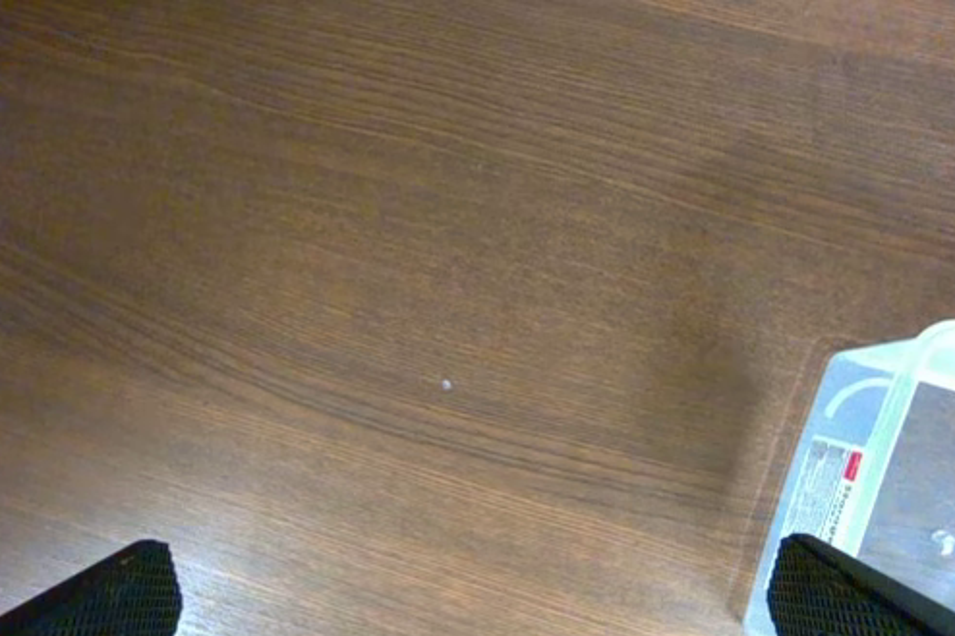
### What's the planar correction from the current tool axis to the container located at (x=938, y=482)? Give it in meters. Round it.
Right 0.24 meters, down 0.13 meters.

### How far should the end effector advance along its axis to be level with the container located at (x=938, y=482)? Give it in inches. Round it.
Approx. 8 inches.

